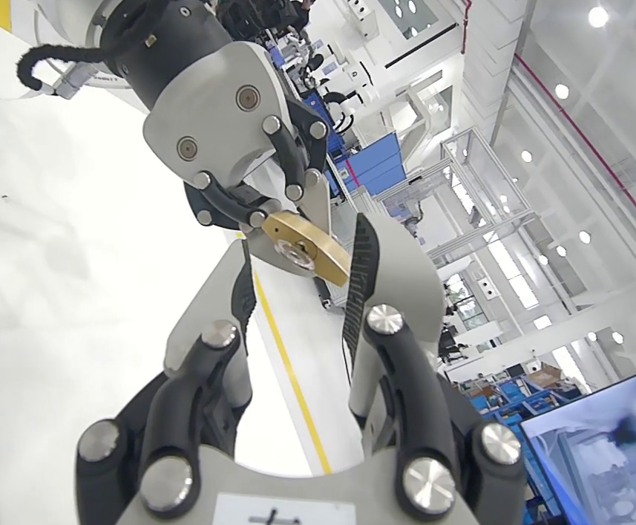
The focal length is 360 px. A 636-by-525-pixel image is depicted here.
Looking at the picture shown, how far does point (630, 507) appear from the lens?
1.631 meters

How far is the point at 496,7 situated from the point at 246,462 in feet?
19.116

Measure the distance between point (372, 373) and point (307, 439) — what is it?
2.102 m

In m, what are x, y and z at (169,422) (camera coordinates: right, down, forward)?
(-0.028, 0.031, 0.066)

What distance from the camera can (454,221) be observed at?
11.482 ft

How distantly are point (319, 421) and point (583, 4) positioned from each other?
4985 millimetres

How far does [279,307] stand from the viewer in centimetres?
247.9

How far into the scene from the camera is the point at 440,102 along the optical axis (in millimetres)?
6457

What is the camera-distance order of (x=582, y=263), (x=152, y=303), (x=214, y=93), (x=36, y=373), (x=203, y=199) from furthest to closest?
(x=582, y=263) > (x=152, y=303) > (x=36, y=373) > (x=203, y=199) > (x=214, y=93)

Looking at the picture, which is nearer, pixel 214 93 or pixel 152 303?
pixel 214 93

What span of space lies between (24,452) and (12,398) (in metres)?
0.036

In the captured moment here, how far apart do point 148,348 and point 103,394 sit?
0.225 feet

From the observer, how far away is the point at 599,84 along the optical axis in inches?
162.84

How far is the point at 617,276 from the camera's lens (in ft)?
18.516

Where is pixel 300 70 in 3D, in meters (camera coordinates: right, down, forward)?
(-0.182, -2.269, 4.036)

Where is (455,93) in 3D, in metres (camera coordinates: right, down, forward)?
(2.509, -3.057, 6.378)

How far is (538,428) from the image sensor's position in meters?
1.832

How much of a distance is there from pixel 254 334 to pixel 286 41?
216.71 inches

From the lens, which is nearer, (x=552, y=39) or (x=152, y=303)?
(x=152, y=303)

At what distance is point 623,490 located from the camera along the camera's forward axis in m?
1.654

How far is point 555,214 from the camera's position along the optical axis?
20.302 feet

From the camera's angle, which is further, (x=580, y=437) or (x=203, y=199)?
(x=580, y=437)

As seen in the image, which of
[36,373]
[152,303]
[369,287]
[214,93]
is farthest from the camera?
[152,303]
